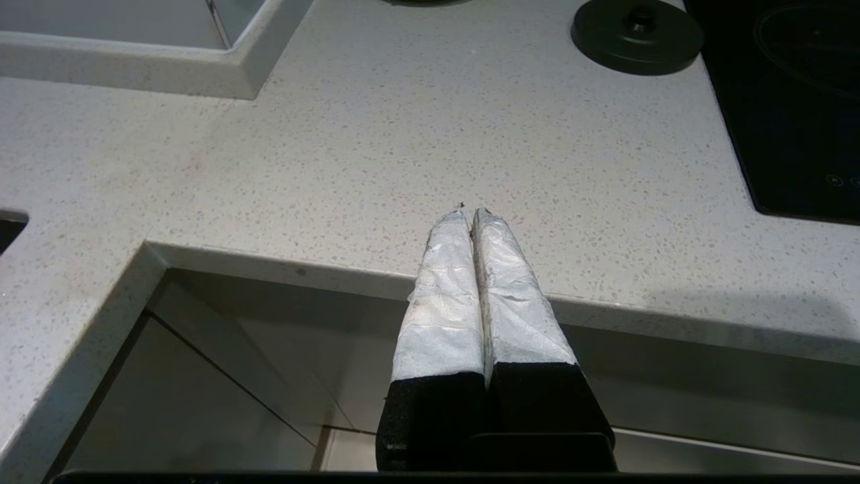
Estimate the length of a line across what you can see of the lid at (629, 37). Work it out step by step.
Real span ≈ 14.2 cm
Edges: (572, 37), (703, 37)
Apparent span = 703 - 572 = 131 px
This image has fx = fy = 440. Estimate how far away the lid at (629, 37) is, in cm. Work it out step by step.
Distance = focal length · real span / apparent span = 440 · 14.2 / 131 = 47.7 cm
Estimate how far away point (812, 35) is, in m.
0.492
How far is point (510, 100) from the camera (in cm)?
43.8
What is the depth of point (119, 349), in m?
0.338
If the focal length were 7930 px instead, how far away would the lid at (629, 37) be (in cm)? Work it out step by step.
Distance = focal length · real span / apparent span = 7930 · 14.2 / 131 = 859.6 cm
